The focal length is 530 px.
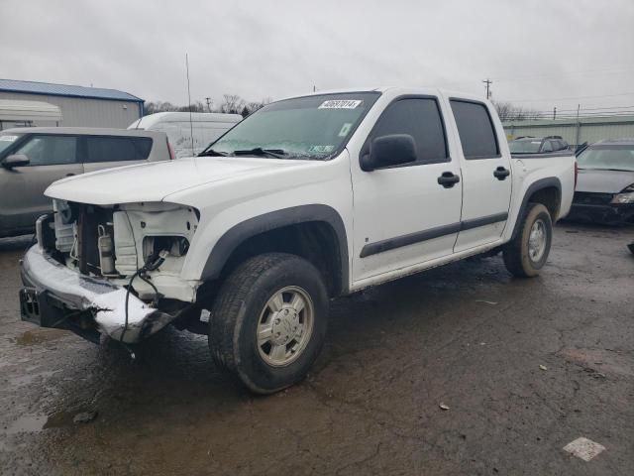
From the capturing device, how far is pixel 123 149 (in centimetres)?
862

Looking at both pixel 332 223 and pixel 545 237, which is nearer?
pixel 332 223

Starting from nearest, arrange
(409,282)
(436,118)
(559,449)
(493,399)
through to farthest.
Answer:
(559,449) → (493,399) → (436,118) → (409,282)

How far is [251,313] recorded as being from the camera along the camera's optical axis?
2.93m

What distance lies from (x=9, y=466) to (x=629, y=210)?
9304 millimetres

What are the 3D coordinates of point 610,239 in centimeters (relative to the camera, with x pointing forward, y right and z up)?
(834, 460, -2)

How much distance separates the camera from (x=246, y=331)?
2.91 m

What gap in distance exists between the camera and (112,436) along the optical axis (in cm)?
279

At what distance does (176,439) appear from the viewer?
276 cm

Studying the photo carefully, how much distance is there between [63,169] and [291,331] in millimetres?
6138

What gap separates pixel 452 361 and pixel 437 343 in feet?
1.10

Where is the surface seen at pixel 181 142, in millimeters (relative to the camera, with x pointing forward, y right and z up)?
(14758, -3746, 2648)

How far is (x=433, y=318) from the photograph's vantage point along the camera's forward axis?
15.2ft

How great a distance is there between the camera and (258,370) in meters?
3.03

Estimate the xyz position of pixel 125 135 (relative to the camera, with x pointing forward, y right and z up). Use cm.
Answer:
(863, -311, 166)

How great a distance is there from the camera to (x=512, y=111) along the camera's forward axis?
6594 cm

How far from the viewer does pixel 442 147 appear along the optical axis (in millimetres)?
4352

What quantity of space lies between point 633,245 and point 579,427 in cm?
507

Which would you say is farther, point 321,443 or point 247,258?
point 247,258

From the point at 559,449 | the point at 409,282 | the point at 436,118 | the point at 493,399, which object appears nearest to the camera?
the point at 559,449

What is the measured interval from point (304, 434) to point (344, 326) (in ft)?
5.63

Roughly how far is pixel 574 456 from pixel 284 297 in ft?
5.70

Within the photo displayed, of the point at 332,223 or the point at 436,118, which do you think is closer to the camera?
the point at 332,223
